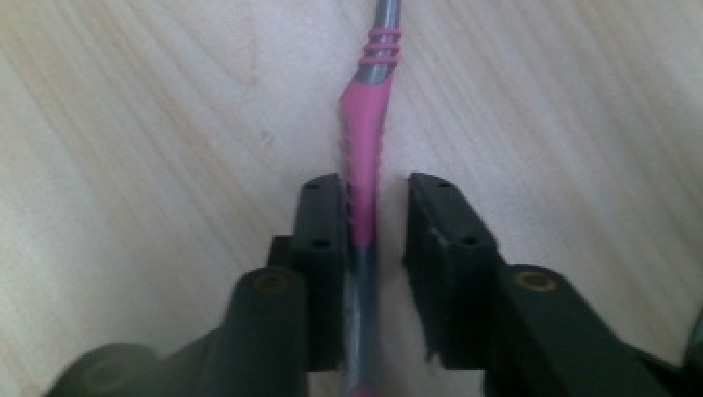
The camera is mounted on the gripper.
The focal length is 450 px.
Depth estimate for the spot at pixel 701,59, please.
about 11.8 centimeters
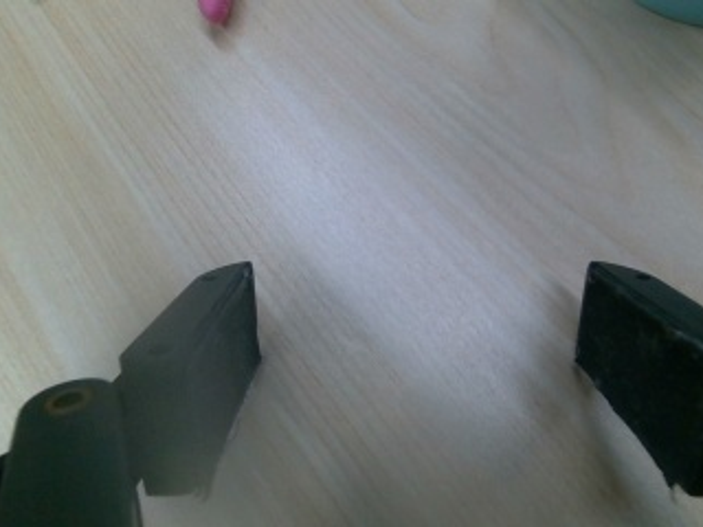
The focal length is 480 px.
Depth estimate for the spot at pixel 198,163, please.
about 12.4 centimeters
